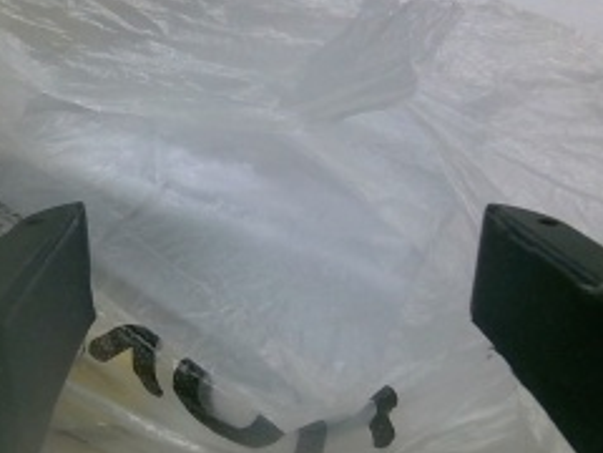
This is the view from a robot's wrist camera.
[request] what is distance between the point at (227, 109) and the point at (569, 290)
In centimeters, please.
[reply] 25.9cm
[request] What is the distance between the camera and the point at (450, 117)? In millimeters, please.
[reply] 306mm
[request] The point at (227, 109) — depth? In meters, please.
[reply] 0.311m
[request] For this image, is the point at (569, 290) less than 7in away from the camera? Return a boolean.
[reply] true
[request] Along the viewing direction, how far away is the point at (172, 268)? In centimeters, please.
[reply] 21.4cm
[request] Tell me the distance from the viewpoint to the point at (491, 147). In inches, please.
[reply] 11.2in
